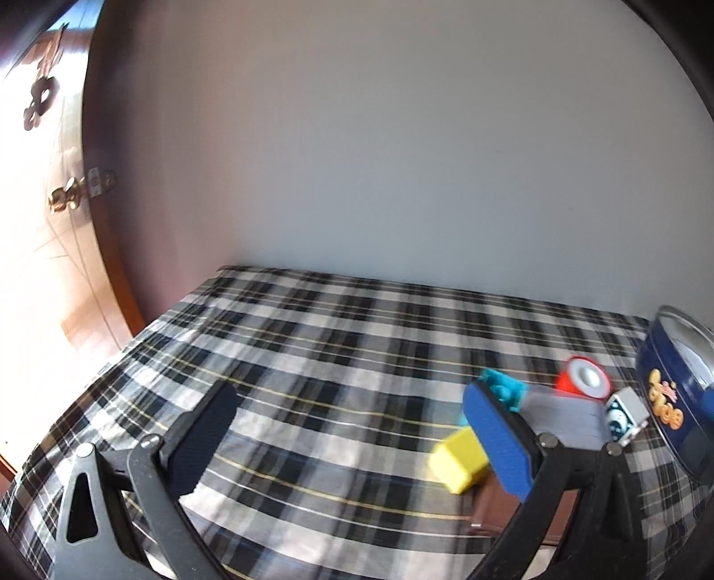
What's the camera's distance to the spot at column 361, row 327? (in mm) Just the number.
279
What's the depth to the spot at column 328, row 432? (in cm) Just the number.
17.5
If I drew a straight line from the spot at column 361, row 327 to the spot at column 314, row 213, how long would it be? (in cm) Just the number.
17.8
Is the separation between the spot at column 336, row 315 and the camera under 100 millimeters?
Nope.
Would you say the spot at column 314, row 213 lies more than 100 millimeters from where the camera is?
Yep.
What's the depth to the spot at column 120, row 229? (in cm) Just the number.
47.7
